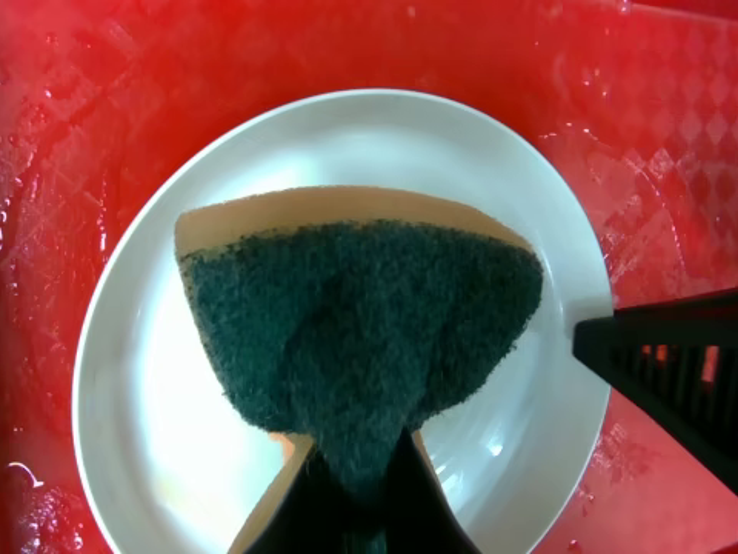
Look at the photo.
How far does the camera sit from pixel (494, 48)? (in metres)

0.186 m.

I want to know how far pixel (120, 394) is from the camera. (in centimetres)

15.0 cm.

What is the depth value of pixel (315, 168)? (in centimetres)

16.3 cm.

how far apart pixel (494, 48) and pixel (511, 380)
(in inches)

5.1 in.

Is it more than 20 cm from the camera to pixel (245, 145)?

No.

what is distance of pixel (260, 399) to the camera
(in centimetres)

7.6 cm.

